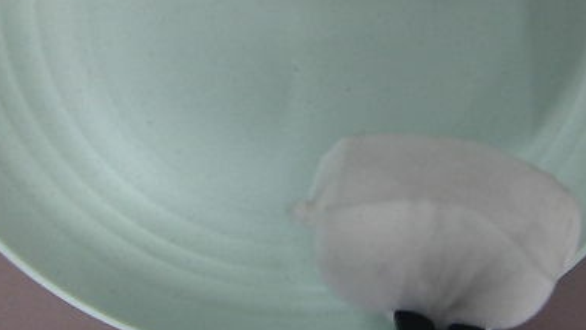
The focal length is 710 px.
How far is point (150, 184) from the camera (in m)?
0.214
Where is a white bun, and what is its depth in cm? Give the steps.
Pixel: (440, 247)
Endpoints: (303, 201), (574, 259)
Apparent size = √((574 - 303)² + (259 - 201)²) = 277 px
Actual size ≈ 6.5 cm
Depth = focal length × actual size / apparent size = 710 × 6.5 / 277 = 16.7 cm
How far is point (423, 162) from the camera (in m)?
0.166
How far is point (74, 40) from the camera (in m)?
0.192
